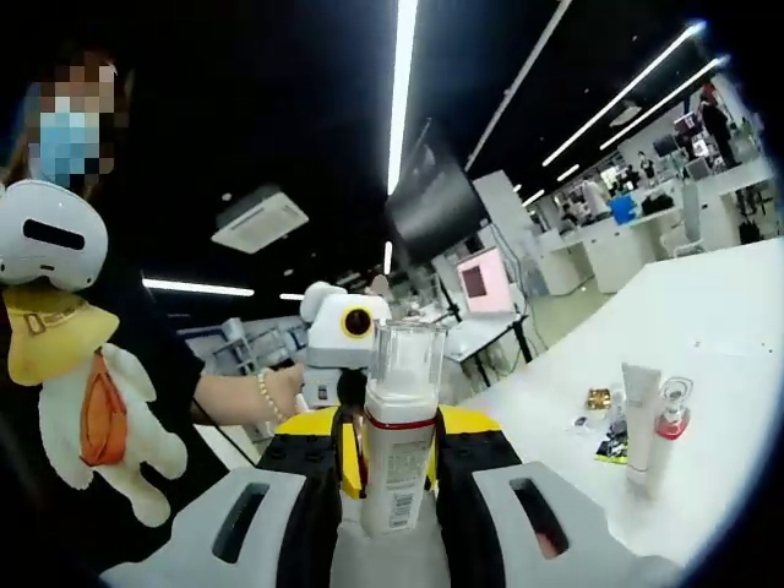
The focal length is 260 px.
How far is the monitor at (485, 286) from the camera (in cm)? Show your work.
Actual size ≈ 22.0 cm
Edge pixels: (477, 254), (493, 312)
Apparent size = sqrt((493 - 477)^2 + (312 - 254)^2) = 60 px
Distance from the camera = focal length * actual size / apparent size = 260 * 22.0 / 60 = 95.3 cm
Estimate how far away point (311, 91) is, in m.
1.450
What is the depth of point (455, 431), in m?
0.083
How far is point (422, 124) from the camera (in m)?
2.510
